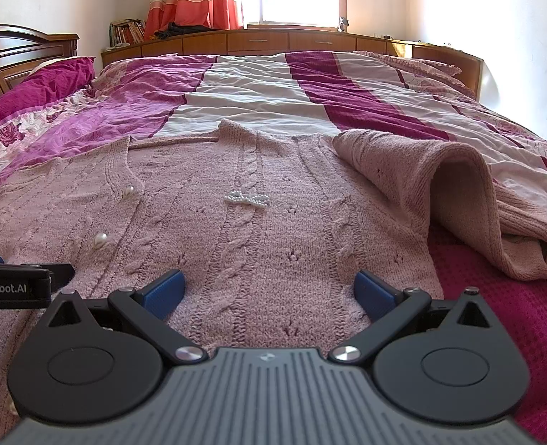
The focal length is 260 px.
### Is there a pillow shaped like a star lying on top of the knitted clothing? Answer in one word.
No

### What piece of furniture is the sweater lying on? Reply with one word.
Bed

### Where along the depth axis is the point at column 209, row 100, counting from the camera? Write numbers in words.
Twenty inches.

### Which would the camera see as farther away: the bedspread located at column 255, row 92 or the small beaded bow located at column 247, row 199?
The bedspread.

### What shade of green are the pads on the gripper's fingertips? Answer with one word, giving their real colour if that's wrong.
Blue

